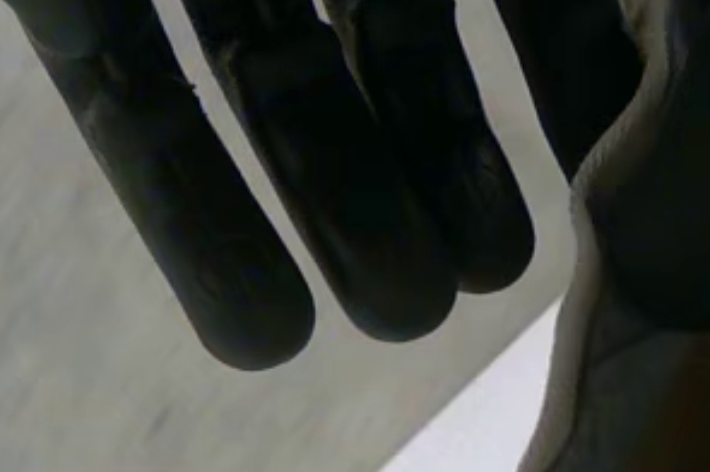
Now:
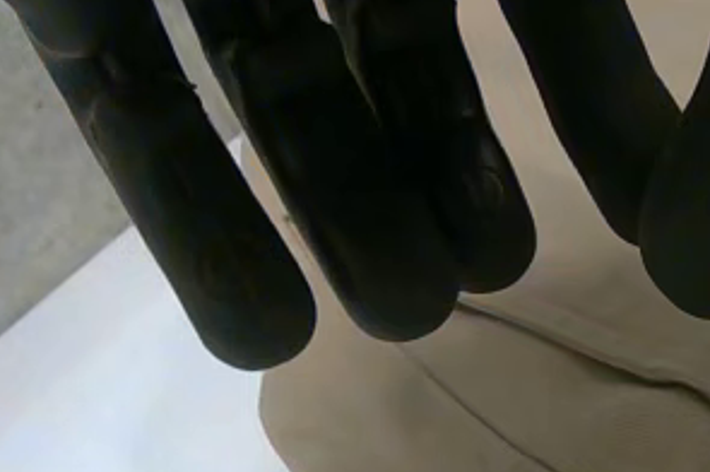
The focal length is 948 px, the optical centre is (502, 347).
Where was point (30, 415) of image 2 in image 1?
out of view
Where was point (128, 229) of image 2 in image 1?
[449, 406]
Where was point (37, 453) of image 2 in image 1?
out of view
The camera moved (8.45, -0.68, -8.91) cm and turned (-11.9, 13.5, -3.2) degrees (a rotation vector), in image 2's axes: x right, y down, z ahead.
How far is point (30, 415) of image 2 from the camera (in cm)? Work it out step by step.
In image 1: out of view, so can't triangulate
Depth by eye ≈ 47.3 cm
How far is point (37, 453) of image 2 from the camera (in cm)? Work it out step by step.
In image 1: out of view, so can't triangulate
Depth by eye ≈ 44.3 cm
